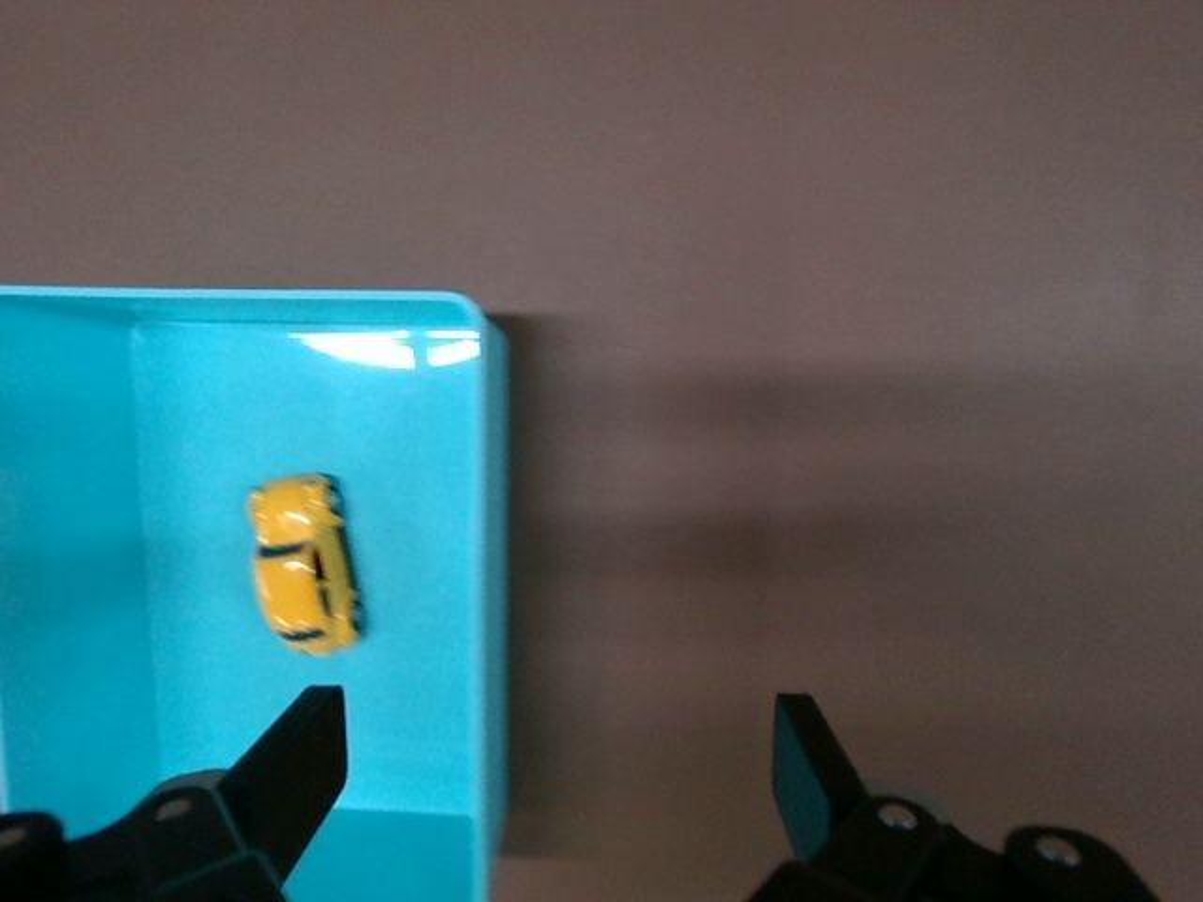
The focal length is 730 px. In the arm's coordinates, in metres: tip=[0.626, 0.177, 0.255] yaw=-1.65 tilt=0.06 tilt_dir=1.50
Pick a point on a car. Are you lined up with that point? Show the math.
Car: at (305, 566)
Where the gripper would land: (619, 526)
Offset right in the image ≈ -0.170 m
Offset up in the image ≈ -0.016 m
Image right, in the arm's axes = (cos(yaw), sin(yaw)) = (cos(-1.65), sin(-1.65)) = (-0.079, -0.997)
Image up, in the arm's axes = (-sin(yaw), cos(yaw)) = (0.997, -0.079)
Move = offset right × image right + offset up × image up = -0.170 × (-0.079, -0.997) + (-0.016) × (0.997, -0.079) = (-0.003, 0.171) m
Target = tip + move = (0.626, 0.177) + (-0.003, 0.171) = (0.623, 0.348) m
Distance to move = √((-0.003)² + 0.171²) = 0.171 m
Lined up (within 0.02 m)? 0.171 ≥ 0.02, so no
